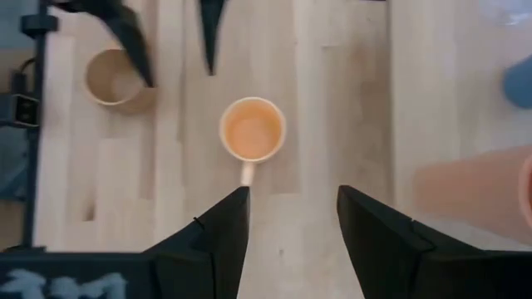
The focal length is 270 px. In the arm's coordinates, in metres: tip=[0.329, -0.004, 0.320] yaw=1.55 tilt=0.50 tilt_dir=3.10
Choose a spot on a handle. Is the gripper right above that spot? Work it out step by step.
Handle: pixel (248, 167)
Where the gripper would land: (271, 191)
Error right in the image ≈ -0.034 m
Error up in the image ≈ 0.032 m
Image right, in the arm's axes = (cos(yaw), sin(yaw)) = (cos(1.55), sin(1.55)) = (0.021, 1.000)
Image up, in the arm's axes = (-sin(yaw), cos(yaw)) = (-1.000, 0.021)
Move = error right × image right + error up × image up = -0.034 × (0.021, 1.000) + 0.032 × (-1.000, 0.021) = (-0.033, -0.033) m
New position = tip + move = (0.329, -0.004) + (-0.033, -0.033) = (0.296, -0.037) m
Length of the move = √((-0.033)² + (-0.033)²) = 0.047 m
Lined up (within 0.02 m)? 0.047 ≥ 0.02, so no
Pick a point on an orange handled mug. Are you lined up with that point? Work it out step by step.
Orange handled mug: pixel (252, 121)
Where the gripper would land: (271, 191)
Error right in the image ≈ -0.031 m
Error up in the image ≈ 0.111 m
Image right, in the arm's axes = (cos(yaw), sin(yaw)) = (cos(1.55), sin(1.55)) = (0.021, 1.000)
Image up, in the arm's axes = (-sin(yaw), cos(yaw)) = (-1.000, 0.021)
Move = error right × image right + error up × image up = -0.031 × (0.021, 1.000) + 0.111 × (-1.000, 0.021) = (-0.112, -0.029) m
New position = tip + move = (0.329, -0.004) + (-0.112, -0.029) = (0.217, -0.033) m
Length of the move = √((-0.112)² + (-0.029)²) = 0.116 m
Lined up (within 0.02 m)? 0.116 ≥ 0.02, so no
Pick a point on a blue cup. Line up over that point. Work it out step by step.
Blue cup: pixel (518, 75)
Where the gripper would land: (271, 191)
Error right in the image ≈ 0.269 m
Error up in the image ≈ 0.129 m
Image right, in the arm's axes = (cos(yaw), sin(yaw)) = (cos(1.55), sin(1.55)) = (0.021, 1.000)
Image up, in the arm's axes = (-sin(yaw), cos(yaw)) = (-1.000, 0.021)
Move = error right × image right + error up × image up = 0.269 × (0.021, 1.000) + 0.129 × (-1.000, 0.021) = (-0.123, 0.272) m
New position = tip + move = (0.329, -0.004) + (-0.123, 0.272) = (0.206, 0.268) m
Length of the move = √((-0.123)² + 0.272²) = 0.299 m
Lined up already (within 0.02 m)? 0.299 ≥ 0.02, so no
